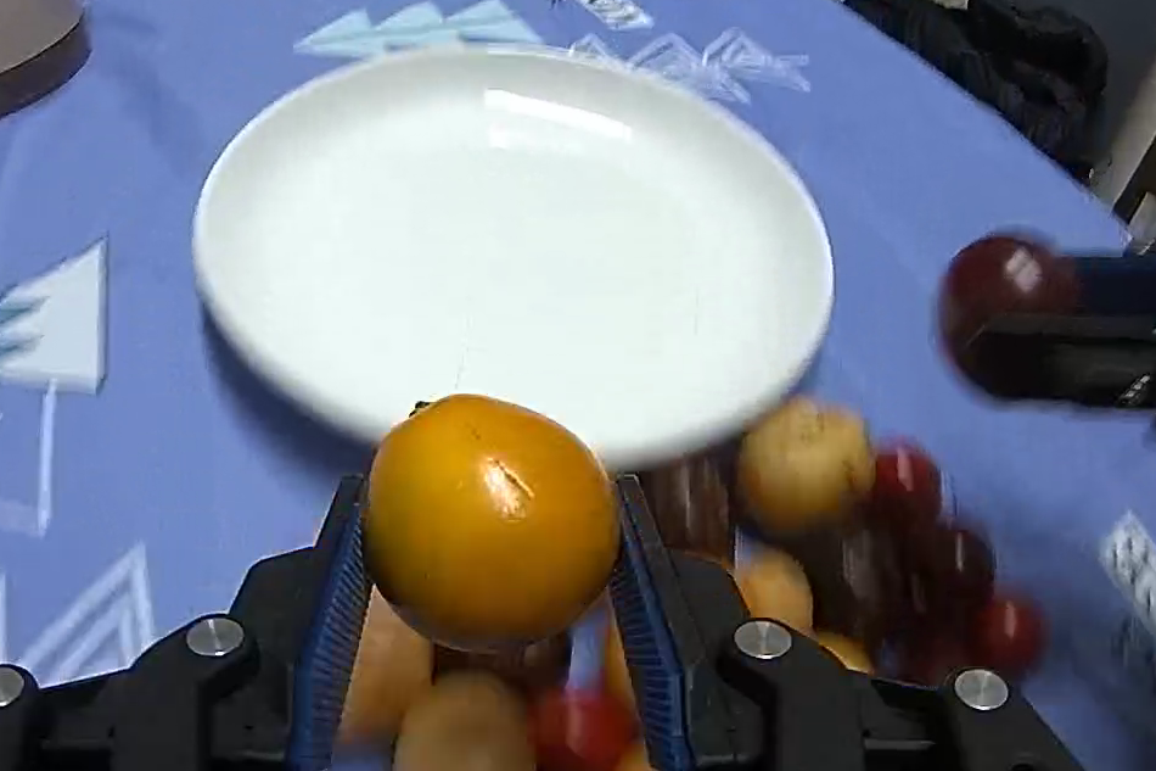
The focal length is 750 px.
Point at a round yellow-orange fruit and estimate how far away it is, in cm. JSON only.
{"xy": [490, 518], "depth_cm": 9.2}
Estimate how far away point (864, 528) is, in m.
0.19
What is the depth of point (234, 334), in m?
0.23
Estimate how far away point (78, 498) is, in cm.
22.2
